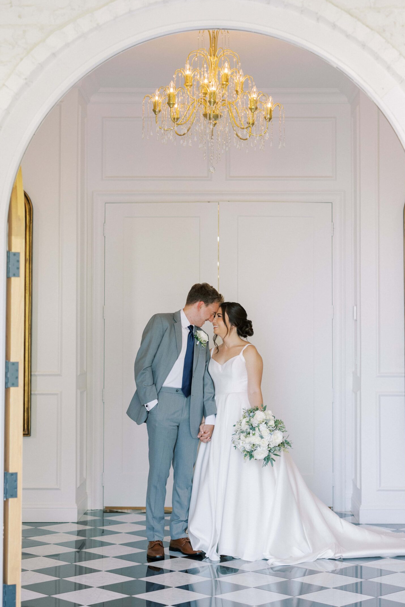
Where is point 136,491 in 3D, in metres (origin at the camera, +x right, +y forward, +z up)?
(-0.57, 6.00, -1.63)

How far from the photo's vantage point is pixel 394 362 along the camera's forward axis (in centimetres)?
552

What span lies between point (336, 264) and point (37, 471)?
306 cm

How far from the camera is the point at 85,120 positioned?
6093 mm

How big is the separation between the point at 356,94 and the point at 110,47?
10.9ft

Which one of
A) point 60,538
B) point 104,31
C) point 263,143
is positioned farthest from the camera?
point 263,143

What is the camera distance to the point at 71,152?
228 inches

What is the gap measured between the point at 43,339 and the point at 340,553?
284 cm

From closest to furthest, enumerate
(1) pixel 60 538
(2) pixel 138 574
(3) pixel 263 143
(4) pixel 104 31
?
(4) pixel 104 31 → (2) pixel 138 574 → (1) pixel 60 538 → (3) pixel 263 143

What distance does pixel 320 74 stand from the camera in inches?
227

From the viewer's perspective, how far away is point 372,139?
5680mm

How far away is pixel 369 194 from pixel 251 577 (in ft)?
10.2

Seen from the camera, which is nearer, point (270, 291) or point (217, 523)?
point (217, 523)

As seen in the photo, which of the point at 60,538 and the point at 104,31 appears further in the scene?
the point at 60,538

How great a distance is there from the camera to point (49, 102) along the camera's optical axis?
2990 millimetres

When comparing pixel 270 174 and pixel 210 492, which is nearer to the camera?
pixel 210 492

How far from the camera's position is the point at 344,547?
4600mm

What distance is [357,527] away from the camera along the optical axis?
4.81 m

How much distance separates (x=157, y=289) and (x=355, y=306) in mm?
1709

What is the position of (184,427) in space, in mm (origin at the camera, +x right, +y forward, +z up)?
(-122, 4758, -852)

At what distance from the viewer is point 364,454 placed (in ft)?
18.0

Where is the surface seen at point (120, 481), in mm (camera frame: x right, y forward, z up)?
(-710, 6011, -1552)

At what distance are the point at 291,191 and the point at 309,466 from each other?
2400 mm
